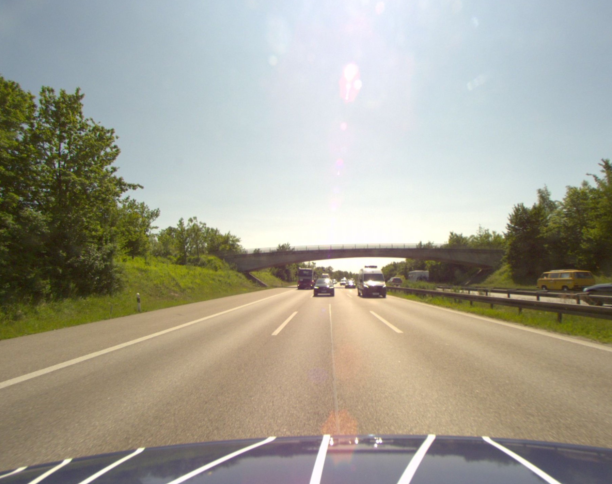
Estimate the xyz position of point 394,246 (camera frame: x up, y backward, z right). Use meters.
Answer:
(-1.01, -62.32, 18.10)

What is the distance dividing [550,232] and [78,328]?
5101 centimetres

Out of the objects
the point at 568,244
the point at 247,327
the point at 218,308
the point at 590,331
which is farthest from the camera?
the point at 568,244

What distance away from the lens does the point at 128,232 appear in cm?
4789

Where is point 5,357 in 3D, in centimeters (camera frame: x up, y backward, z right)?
(-280, -763, -714)

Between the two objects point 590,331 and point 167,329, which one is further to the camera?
point 167,329

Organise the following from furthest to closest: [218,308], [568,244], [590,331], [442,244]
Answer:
[442,244] > [568,244] > [218,308] > [590,331]

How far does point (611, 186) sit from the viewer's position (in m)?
32.6

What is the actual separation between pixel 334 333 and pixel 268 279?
6747 centimetres

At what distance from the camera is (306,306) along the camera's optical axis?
1850cm

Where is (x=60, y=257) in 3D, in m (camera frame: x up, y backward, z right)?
(-0.91, -17.20, -12.74)

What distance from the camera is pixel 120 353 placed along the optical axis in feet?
24.9

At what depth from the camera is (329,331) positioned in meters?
9.50

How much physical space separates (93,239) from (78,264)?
290cm

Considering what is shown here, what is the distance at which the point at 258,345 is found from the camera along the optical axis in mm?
7856

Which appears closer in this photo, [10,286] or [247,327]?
[247,327]

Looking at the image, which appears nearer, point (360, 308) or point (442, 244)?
point (360, 308)

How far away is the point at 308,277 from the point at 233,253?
23.2m

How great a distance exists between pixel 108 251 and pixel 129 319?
8.89 meters

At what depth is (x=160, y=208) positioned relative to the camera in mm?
57637

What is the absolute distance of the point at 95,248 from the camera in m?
19.6

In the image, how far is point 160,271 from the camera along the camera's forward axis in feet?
107

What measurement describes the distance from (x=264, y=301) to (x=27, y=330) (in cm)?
1309
